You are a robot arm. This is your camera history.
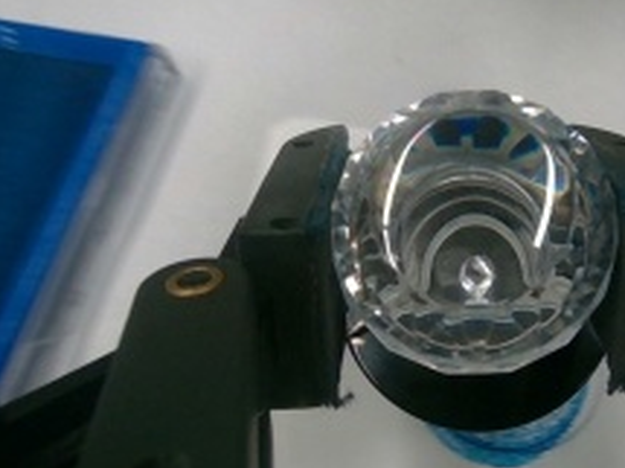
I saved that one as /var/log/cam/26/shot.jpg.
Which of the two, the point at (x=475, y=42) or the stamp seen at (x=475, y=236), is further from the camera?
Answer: the point at (x=475, y=42)
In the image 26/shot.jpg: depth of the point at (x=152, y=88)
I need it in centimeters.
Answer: 18.6 centimetres
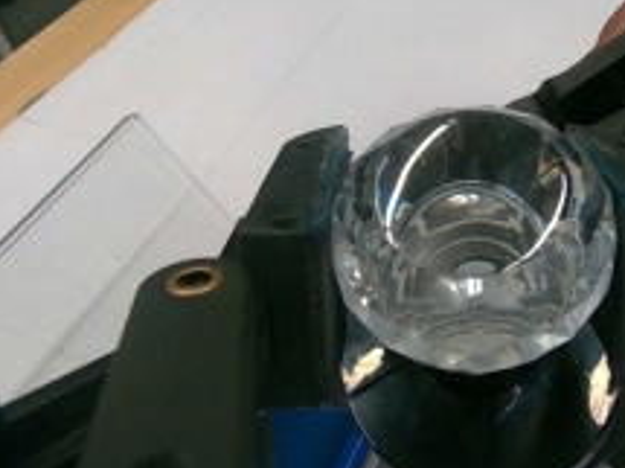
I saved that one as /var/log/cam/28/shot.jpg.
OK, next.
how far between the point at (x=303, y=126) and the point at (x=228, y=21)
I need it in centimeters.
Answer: 13.5 centimetres
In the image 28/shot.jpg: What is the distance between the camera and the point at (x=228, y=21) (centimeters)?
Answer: 45.8 centimetres
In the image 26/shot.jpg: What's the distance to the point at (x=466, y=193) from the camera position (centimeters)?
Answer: 9.8 centimetres
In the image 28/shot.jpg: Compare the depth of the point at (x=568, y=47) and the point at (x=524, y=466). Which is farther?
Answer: the point at (x=568, y=47)
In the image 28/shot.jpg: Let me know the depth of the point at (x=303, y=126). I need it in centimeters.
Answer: 37.1 centimetres
